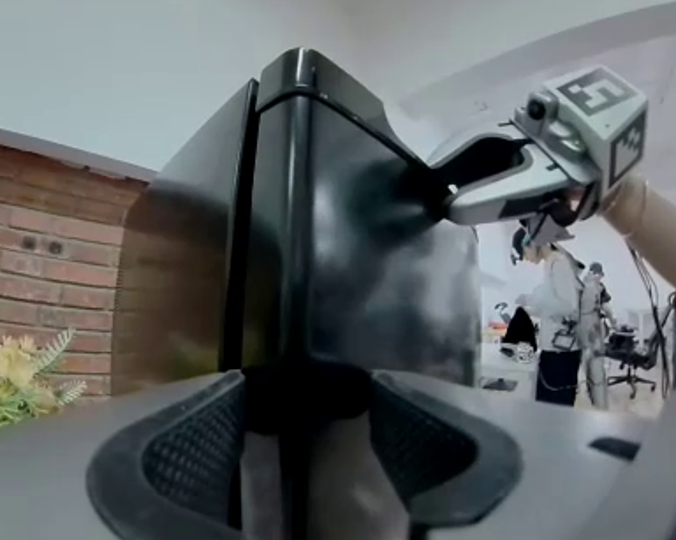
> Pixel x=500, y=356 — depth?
About 59.3 inches.
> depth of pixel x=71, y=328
About 19.2 inches.
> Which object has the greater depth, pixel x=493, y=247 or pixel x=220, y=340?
Pixel x=493, y=247.
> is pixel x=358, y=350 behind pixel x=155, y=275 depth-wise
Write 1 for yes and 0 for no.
0
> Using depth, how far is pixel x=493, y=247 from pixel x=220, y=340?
About 177.9 inches.
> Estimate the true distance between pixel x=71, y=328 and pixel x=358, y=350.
About 31.0 inches.
